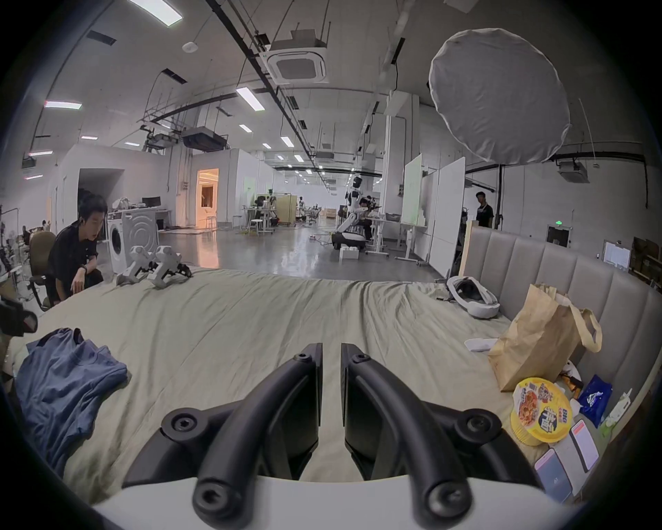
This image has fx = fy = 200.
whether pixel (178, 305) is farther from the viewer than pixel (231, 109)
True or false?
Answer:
false
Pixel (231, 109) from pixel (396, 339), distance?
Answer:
Straight line: 7.63 m.
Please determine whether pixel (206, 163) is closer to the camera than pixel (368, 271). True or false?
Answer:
false
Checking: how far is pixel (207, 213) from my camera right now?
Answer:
Somewhere near 6.18 m.
